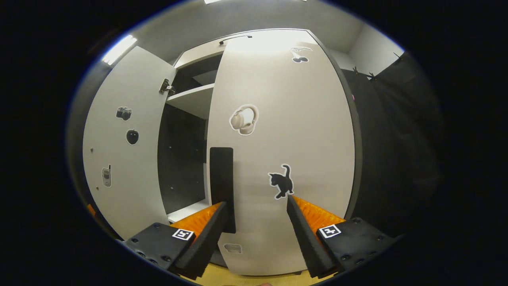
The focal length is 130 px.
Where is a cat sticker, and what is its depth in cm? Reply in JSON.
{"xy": [281, 182], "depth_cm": 17.0}
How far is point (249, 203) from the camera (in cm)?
17.2
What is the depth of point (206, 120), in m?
0.550
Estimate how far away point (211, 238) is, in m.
0.073
